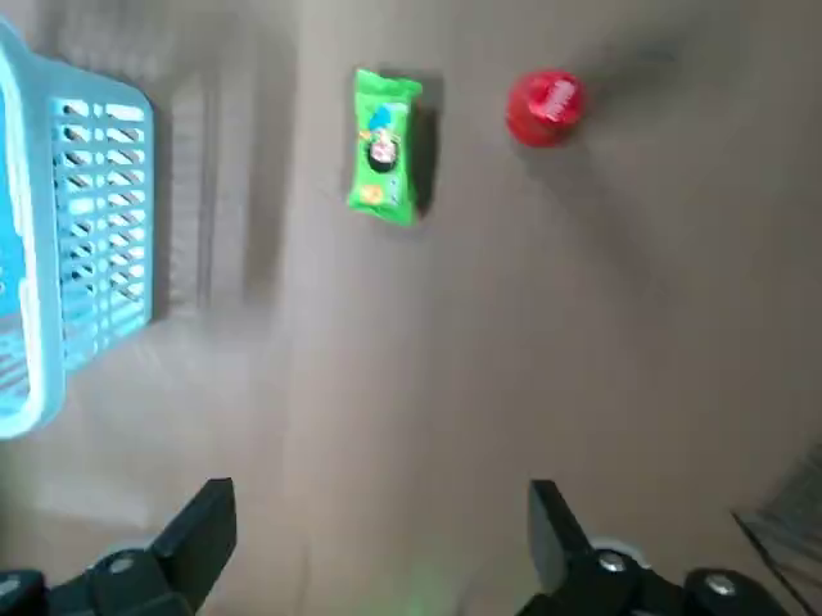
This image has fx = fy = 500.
For horizontal centring in the image, the cola cap at pixel (545,107) has to move to the left.
toward the cola cap at pixel (545,107), the camera-relative depth direction for the snack at pixel (385,163): closer
Since the snack at pixel (385,163) won't move, the cola cap at pixel (545,107) must go to the left in the image to meet it.
The vertical direction in the image that takes the gripper toward the cola cap at pixel (545,107) is up.
